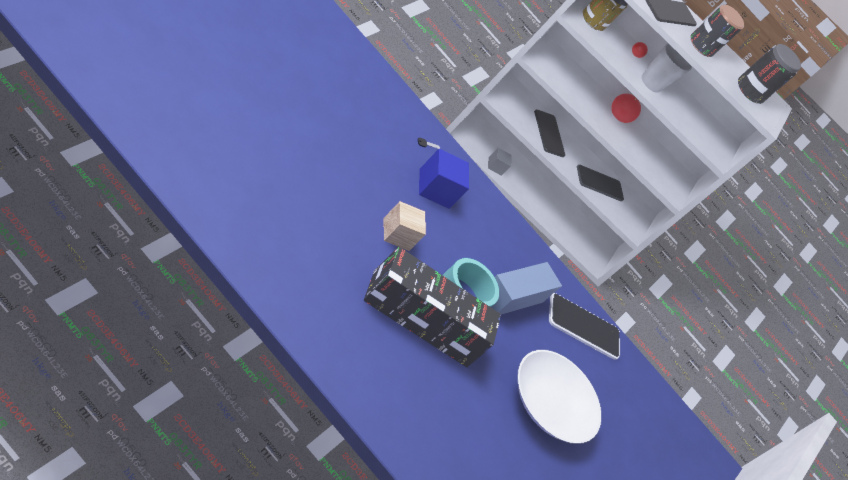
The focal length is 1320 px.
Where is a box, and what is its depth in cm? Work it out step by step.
Position in the image: (432, 307)
Opposite edges: (375, 269), (491, 346)
Size in pixels = sqrt((491 - 375)^2 + (346 - 269)^2) = 139 px
Physical size: about 21.9 cm
Distance = focal length * physical size / size in pixels = 1320 * 21.9 / 139 = 208.0 cm
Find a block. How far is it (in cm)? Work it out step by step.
Position in the image: (404, 226)
Opposite edges: (384, 218), (425, 234)
Size in pixels = sqrt((425 - 384)^2 + (234 - 218)^2) = 44 px
Physical size: about 7.6 cm
Distance = focal length * physical size / size in pixels = 1320 * 7.6 / 44 = 228.0 cm
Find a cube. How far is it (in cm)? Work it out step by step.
Position in the image: (444, 178)
Opposite edges: (421, 167), (467, 190)
Size in pixels = sqrt((467 - 421)^2 + (190 - 167)^2) = 51 px
Physical size: about 9.2 cm
Distance = focal length * physical size / size in pixels = 1320 * 9.2 / 51 = 238.1 cm
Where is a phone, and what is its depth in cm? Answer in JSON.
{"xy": [584, 326], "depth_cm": 231.8}
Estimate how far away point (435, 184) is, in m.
2.255
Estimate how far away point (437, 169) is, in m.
2.248
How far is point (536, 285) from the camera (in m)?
2.229
